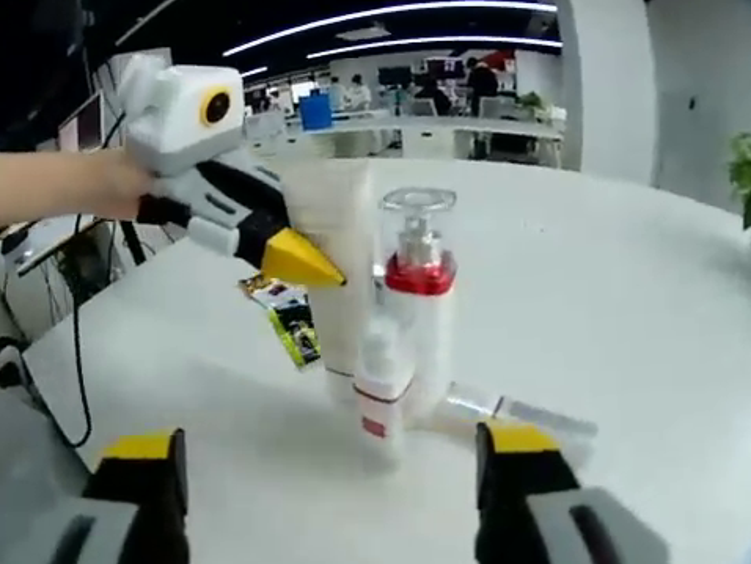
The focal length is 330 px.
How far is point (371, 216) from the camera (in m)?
0.19
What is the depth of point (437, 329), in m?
0.18
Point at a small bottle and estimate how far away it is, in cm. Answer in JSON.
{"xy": [384, 374], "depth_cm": 15.6}
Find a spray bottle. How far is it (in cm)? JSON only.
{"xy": [421, 264], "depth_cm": 17.1}
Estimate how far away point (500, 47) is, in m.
3.76
